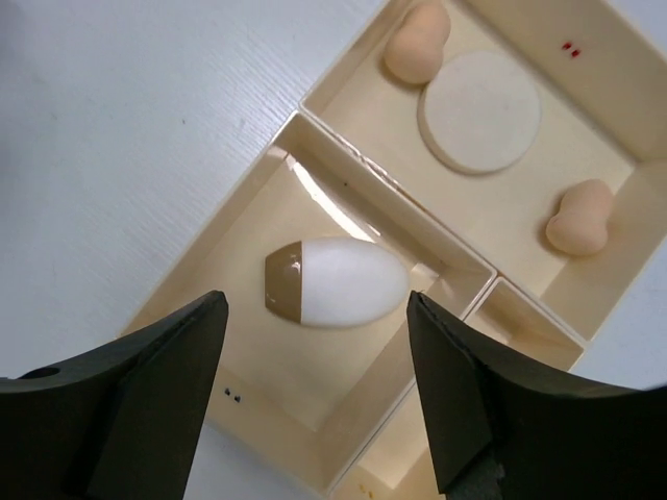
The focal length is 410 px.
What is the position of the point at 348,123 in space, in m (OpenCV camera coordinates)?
(0.011, -0.095, 0.293)

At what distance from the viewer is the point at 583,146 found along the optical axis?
1.025 feet

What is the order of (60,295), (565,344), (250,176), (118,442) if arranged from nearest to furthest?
(118,442) → (250,176) → (565,344) → (60,295)

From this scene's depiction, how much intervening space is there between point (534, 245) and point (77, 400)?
31.5 centimetres

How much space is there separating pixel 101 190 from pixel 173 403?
232 millimetres

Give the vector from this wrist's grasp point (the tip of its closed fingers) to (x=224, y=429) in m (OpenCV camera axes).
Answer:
(-0.053, 0.078, 0.072)

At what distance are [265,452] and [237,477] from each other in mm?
94

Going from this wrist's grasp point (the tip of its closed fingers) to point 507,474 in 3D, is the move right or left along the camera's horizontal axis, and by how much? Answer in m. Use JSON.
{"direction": "right", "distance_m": 0.036}

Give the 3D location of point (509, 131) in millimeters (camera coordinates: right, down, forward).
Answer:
(126, -90, 293)

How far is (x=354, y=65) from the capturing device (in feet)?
0.898

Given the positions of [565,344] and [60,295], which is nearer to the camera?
[565,344]

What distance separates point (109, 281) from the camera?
28.2 centimetres

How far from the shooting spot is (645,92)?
26.6cm

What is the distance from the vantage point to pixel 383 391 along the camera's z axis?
0.256 metres

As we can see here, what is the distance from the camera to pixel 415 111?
0.976 ft

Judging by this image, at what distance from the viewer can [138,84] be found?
28.0 centimetres

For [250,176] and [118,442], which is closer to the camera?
[118,442]

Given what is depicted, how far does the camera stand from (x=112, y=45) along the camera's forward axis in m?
0.277

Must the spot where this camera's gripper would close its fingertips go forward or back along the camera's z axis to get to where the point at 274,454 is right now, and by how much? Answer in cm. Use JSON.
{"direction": "forward", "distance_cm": 8.1}

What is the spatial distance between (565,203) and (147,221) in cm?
29.9

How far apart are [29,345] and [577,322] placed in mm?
368

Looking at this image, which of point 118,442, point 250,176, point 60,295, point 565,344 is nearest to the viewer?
point 118,442

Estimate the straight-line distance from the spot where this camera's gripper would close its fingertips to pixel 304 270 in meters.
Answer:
0.119

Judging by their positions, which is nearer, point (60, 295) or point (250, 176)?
point (250, 176)

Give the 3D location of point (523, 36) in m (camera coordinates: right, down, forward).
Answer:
(0.137, -0.158, 0.291)

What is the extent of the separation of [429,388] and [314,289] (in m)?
0.159

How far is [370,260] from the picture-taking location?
27.3 cm
